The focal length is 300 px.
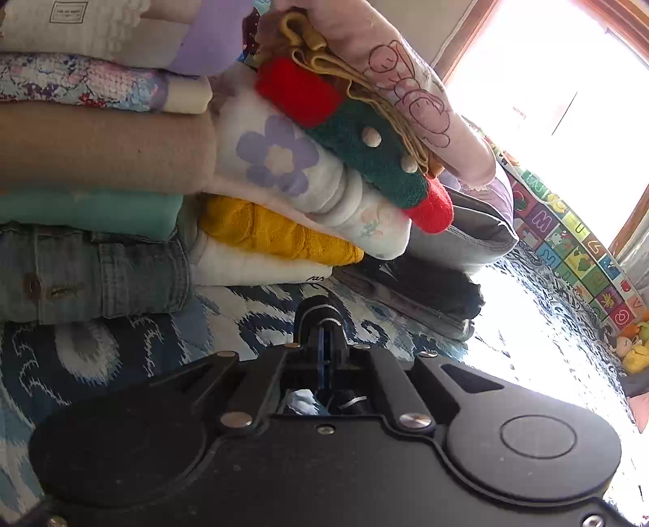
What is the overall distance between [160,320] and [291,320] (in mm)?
120

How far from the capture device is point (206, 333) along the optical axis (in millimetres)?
218

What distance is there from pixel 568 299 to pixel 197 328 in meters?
1.799

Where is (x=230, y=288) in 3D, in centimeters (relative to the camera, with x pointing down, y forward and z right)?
(2.5, 26.7, -8.8)

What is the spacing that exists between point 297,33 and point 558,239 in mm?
1759

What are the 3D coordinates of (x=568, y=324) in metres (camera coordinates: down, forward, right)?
(0.274, 0.989, 1.059)

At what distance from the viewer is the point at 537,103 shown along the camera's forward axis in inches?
46.61

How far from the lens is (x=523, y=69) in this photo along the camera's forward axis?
1162 millimetres

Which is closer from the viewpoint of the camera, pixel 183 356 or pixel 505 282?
pixel 183 356

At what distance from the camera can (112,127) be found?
111 mm

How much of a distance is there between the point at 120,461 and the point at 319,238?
255mm

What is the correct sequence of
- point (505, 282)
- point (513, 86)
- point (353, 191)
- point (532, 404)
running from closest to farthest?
point (532, 404) → point (353, 191) → point (505, 282) → point (513, 86)

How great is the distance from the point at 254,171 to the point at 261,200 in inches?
1.57

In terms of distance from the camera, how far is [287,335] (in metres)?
0.260

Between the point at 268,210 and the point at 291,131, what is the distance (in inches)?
3.10

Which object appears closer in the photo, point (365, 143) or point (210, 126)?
point (210, 126)

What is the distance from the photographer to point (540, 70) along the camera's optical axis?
1.106 m

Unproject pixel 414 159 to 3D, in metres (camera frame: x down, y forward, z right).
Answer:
(-0.073, 0.200, 0.063)

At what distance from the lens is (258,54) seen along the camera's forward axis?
0.156 m

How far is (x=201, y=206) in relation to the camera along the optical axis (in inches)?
8.76

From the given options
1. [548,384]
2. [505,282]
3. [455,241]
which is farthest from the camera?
[505,282]

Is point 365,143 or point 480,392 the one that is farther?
point 365,143

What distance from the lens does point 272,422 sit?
58 mm
